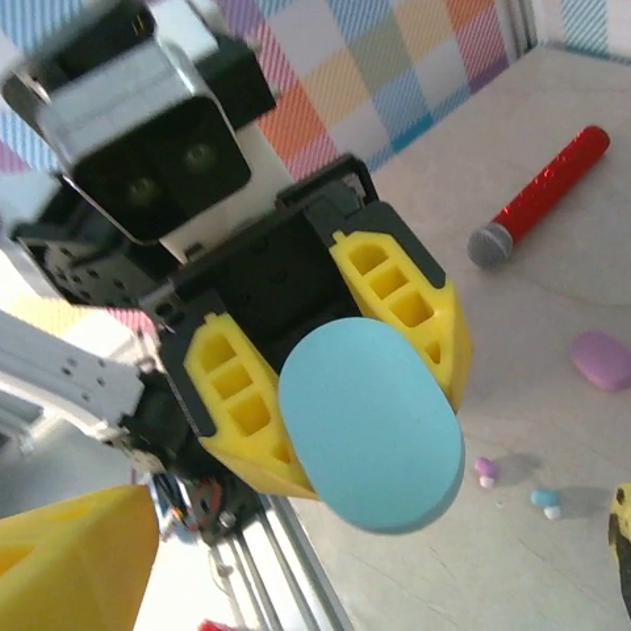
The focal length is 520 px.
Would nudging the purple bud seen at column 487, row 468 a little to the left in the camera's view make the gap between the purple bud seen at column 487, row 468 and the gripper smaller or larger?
smaller

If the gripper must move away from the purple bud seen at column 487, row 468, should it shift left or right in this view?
left

